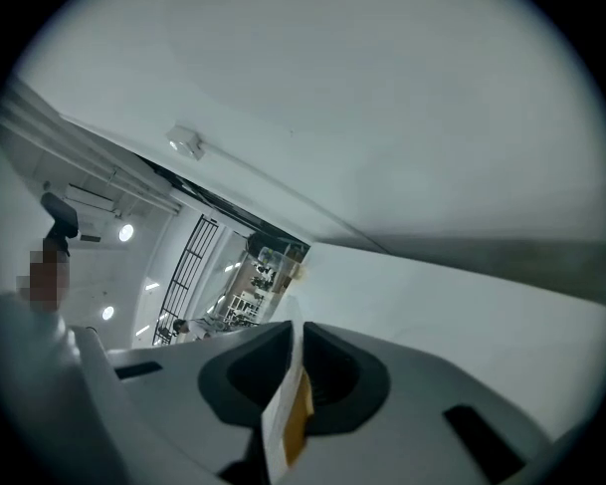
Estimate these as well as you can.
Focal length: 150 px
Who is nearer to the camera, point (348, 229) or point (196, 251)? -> It's point (348, 229).
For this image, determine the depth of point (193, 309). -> That's 4.63 m.
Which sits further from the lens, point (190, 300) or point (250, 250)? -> Point (190, 300) is deeper.
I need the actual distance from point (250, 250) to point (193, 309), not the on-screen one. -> Roughly 3.99 m in a straight line.
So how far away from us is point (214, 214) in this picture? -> 4.14 m from the camera.
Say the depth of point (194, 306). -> 4.65 m from the camera.
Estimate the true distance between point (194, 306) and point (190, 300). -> Around 0.28 m, point to point.
